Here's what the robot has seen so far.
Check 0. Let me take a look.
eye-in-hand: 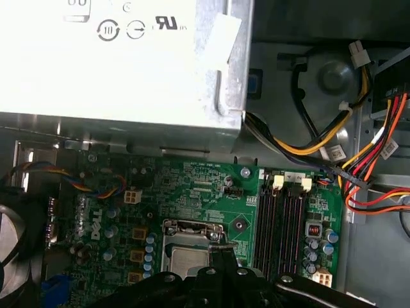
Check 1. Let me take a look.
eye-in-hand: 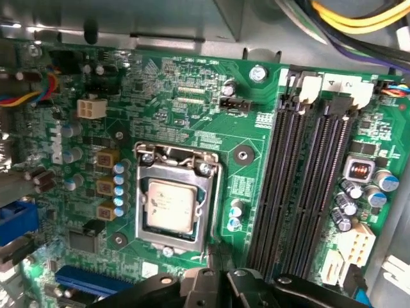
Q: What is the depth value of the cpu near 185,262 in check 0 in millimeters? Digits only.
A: 205
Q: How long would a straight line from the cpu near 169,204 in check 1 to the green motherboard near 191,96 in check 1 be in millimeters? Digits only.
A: 65
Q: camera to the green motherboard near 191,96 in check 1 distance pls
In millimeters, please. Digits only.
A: 140
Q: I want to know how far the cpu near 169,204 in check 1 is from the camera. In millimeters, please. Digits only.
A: 153
